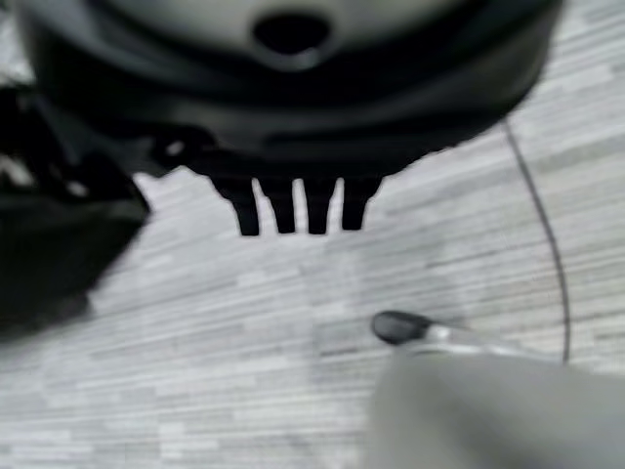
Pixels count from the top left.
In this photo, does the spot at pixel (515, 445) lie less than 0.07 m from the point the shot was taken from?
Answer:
Nope.
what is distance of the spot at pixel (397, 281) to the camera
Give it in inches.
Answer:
Estimated at 23.2 in.
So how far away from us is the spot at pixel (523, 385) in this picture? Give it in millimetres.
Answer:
Roughly 190 mm.
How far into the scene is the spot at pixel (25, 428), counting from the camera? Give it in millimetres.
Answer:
That's 1115 mm.
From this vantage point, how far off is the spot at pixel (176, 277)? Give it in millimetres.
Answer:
814 mm from the camera.
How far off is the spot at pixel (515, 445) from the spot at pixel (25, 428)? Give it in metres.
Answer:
roughly 1.657 m
